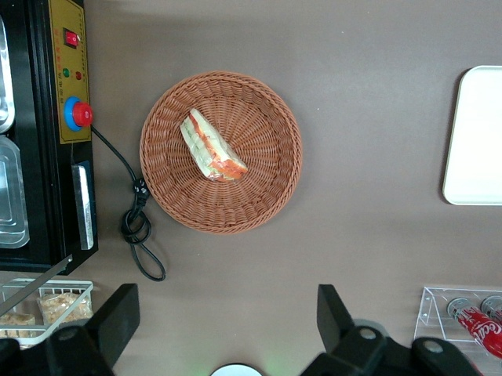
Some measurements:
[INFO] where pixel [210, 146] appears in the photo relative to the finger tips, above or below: above
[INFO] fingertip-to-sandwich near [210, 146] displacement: left 0.054 meters; up 0.071 meters; forward 0.343 meters
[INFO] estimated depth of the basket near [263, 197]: 0.596 meters
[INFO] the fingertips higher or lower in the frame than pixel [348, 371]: higher
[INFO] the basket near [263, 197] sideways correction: right 0.034 meters
